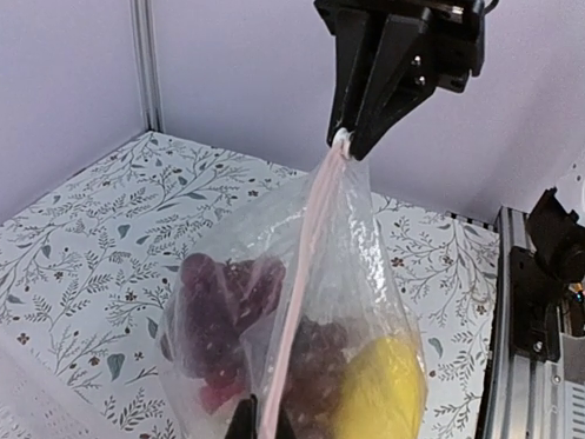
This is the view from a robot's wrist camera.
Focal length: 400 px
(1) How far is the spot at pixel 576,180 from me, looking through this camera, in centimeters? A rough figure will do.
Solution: ~36 centimeters.
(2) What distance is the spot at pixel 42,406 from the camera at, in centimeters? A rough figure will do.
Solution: ~26 centimeters.
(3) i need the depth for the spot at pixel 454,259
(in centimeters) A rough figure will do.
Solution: ~53 centimeters.
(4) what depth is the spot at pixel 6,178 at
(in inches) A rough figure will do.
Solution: ~21 inches.
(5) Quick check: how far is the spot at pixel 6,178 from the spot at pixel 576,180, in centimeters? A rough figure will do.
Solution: ~79 centimeters.
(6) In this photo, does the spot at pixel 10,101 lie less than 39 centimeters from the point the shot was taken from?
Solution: No.
